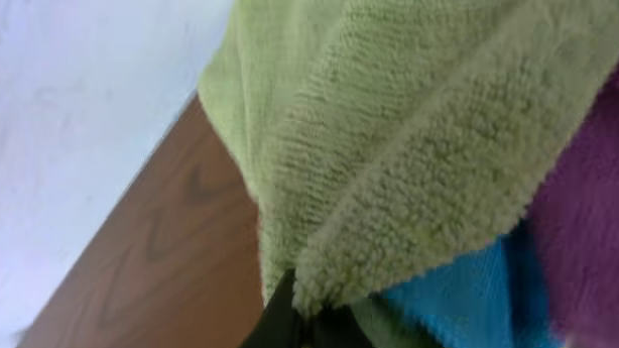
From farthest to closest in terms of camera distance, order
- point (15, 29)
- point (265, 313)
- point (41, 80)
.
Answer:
point (41, 80) > point (15, 29) > point (265, 313)

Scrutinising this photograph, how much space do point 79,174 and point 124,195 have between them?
0.162 feet

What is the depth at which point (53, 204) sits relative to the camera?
36.9cm

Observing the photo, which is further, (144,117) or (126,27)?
(144,117)

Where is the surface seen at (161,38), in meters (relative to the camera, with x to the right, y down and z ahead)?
(-0.119, -0.109, 0.259)

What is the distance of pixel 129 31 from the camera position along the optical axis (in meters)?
0.245

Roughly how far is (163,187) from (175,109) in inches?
3.04

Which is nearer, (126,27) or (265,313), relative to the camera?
(265,313)

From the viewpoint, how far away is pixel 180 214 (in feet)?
0.934

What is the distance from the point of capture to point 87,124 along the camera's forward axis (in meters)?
0.298

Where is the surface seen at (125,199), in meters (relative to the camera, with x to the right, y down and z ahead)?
(-0.206, 0.028, 0.361)

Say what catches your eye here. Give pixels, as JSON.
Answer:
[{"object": "purple cloth", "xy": [590, 224]}, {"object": "blue cloth", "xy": [459, 295]}]

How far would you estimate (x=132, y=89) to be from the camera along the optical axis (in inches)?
11.28

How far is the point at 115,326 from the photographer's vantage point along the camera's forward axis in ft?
1.140

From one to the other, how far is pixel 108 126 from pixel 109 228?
139 mm

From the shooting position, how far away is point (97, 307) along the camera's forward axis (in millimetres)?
382

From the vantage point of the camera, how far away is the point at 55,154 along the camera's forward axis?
1.025 feet
